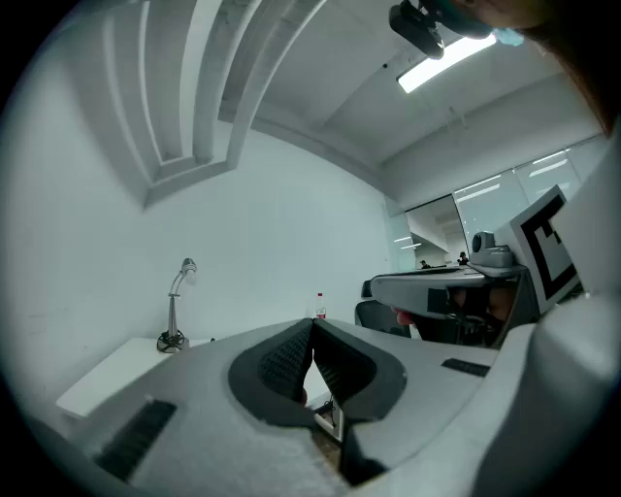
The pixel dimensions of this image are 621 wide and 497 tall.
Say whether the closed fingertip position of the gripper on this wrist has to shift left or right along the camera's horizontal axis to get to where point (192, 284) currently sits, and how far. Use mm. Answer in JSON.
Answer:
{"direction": "left", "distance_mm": 445}

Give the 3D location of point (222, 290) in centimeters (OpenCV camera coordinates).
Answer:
(-50.6, 24.6, 74.4)

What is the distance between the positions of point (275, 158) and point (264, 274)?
971 mm

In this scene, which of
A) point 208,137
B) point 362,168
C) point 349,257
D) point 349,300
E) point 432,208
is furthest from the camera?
point 432,208

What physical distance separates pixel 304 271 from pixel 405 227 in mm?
2046

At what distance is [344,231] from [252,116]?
1.166m

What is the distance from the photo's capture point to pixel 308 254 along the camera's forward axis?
3.654ft

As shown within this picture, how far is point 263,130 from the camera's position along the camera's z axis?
1.270m

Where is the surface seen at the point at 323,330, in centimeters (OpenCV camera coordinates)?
(0.8, 5.6, 9.0)

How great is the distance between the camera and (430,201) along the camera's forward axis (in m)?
2.008

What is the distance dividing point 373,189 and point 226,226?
1.952 meters

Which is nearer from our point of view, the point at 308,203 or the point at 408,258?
the point at 308,203

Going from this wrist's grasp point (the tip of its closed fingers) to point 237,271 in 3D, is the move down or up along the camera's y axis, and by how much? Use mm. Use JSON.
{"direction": "down", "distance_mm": 88}

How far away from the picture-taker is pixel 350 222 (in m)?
1.488

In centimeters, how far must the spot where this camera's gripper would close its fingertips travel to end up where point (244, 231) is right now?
90.4

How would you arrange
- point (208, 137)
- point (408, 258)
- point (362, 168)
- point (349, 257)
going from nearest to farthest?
point (208, 137), point (349, 257), point (408, 258), point (362, 168)

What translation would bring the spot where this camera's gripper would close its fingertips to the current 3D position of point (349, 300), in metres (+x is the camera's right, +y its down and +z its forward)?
(0.335, 0.424, 1.146)

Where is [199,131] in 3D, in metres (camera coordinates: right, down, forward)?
(-0.633, -0.656, 0.574)

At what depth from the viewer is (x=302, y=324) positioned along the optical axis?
9.7 cm

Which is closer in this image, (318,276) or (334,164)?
(318,276)

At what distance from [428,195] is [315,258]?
7.659 ft

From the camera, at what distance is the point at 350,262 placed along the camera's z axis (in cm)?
136.1

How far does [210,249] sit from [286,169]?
2.943 feet

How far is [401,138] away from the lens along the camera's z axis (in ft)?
6.609

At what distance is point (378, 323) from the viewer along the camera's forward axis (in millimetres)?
1198

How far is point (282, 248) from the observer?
101.0 centimetres

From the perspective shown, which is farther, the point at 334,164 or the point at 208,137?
the point at 334,164
